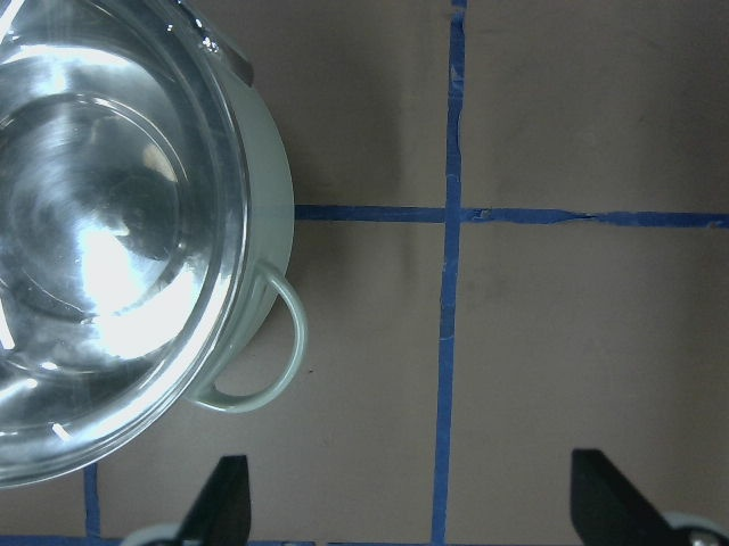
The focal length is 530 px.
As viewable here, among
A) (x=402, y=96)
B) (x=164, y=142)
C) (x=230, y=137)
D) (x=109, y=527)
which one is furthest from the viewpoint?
(x=109, y=527)

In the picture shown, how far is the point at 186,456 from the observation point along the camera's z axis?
0.364 metres

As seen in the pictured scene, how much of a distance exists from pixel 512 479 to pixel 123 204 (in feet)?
1.017

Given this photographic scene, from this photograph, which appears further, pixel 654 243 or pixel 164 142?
pixel 654 243

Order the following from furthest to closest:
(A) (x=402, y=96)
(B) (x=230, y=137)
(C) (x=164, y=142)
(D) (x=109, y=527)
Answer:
1. (D) (x=109, y=527)
2. (A) (x=402, y=96)
3. (C) (x=164, y=142)
4. (B) (x=230, y=137)

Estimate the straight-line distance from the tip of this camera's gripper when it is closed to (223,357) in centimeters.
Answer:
11.5

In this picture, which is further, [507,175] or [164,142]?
[507,175]

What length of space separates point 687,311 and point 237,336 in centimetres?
29.8

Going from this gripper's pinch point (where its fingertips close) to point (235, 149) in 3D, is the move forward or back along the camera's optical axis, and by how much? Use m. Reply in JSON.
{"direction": "forward", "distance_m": 0.058}

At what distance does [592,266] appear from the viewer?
1.154 ft

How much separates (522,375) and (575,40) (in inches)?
8.79

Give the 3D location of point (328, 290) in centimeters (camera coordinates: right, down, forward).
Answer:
(-2.8, 1.4, 35.3)

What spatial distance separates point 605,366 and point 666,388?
0.046 metres

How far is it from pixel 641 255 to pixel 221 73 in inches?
11.23

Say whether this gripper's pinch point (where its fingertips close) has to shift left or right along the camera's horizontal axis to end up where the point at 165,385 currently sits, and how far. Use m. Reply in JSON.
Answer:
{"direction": "left", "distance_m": 0.099}

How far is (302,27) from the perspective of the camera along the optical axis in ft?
1.105

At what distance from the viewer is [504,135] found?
344 mm

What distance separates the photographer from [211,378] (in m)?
0.242

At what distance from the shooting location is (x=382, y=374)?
1.177ft

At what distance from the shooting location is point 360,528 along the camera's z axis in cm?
36.9

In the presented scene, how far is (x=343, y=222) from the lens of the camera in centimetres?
34.9

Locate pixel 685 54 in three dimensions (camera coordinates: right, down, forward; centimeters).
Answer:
(20.3, -14.0, 33.9)

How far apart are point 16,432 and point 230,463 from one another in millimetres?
160

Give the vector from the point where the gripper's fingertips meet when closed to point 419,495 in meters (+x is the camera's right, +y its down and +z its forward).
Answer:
(0.023, 0.098, 0.207)

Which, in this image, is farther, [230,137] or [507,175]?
[507,175]

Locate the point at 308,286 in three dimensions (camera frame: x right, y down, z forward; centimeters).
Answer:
(-4.2, 1.1, 35.3)

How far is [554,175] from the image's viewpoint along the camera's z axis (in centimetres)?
34.6
